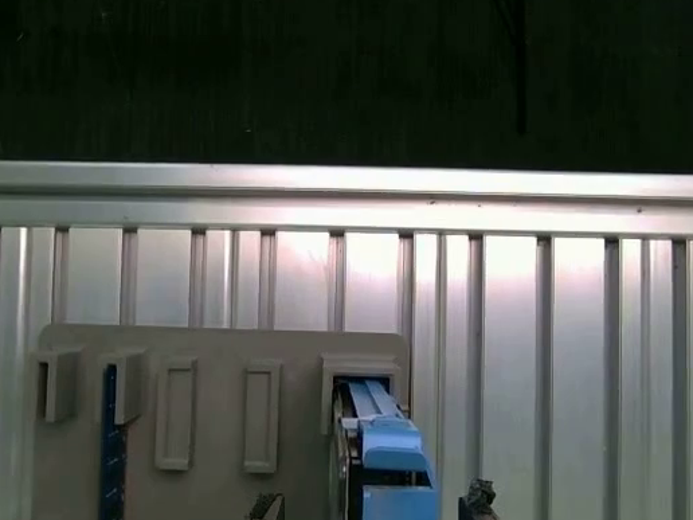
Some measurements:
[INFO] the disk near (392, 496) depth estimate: 14.0 centimeters
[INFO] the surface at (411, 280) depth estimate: 30.7 centimeters
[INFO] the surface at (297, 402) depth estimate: 28.7 centimeters
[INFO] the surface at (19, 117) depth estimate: 112.4 centimeters
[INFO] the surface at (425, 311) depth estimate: 30.3 centimeters
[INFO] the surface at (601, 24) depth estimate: 118.6 centimeters
